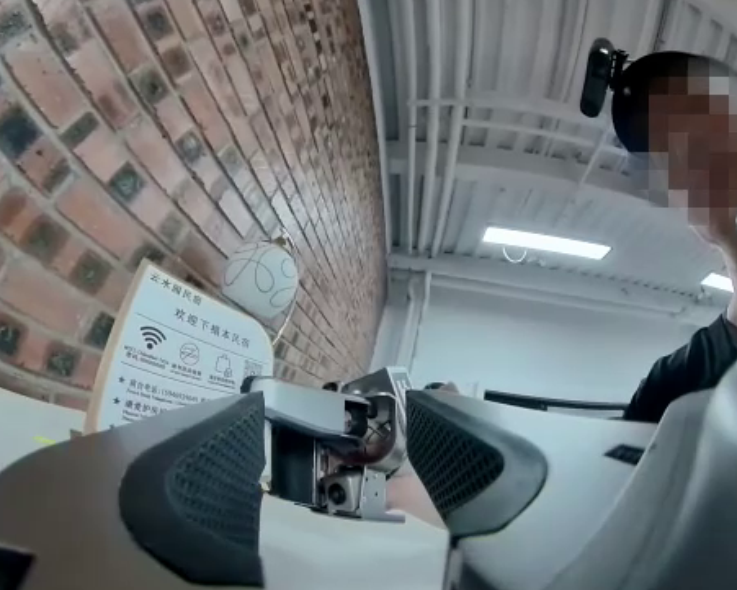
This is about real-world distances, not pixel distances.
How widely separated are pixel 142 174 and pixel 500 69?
6.915 ft

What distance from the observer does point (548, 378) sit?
108.91 inches

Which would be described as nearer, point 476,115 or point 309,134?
point 309,134

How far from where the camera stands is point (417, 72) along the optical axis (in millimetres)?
1111

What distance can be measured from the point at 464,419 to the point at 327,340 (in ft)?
3.784

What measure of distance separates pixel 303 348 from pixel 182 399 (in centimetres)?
81.9

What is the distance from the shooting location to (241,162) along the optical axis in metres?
0.404

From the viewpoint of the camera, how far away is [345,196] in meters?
1.032

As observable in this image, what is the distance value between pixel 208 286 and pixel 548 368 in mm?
3645

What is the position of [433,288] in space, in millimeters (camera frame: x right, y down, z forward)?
(874, -80, 3298)

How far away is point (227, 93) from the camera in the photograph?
0.313 meters

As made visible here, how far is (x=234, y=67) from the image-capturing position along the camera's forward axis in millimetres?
300

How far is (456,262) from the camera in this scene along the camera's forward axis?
2.886 m

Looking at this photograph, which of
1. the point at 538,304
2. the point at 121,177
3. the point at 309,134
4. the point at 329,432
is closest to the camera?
the point at 329,432

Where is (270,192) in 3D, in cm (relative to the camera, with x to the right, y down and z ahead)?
(-22.9, -24.3, 52.0)

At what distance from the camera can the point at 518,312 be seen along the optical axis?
3.093 metres

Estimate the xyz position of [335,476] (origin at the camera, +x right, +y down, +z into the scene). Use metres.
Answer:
(-0.022, 0.149, 0.180)

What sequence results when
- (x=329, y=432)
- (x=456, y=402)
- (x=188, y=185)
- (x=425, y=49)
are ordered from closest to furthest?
(x=456, y=402) < (x=329, y=432) < (x=188, y=185) < (x=425, y=49)

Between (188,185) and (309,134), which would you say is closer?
(188,185)

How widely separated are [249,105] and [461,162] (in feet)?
6.128

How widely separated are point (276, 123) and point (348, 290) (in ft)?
3.250

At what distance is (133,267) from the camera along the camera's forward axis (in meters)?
0.249

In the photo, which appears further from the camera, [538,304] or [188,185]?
[538,304]
